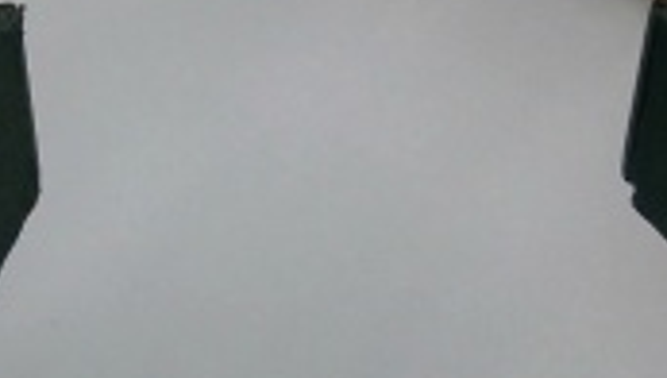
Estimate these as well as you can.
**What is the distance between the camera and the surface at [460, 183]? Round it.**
Depth: 0.31 m.

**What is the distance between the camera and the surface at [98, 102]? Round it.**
Depth: 0.31 m.

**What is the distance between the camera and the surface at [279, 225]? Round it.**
Depth: 0.29 m.

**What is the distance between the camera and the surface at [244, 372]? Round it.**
Depth: 0.25 m.

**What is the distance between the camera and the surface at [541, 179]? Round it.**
Depth: 0.31 m.

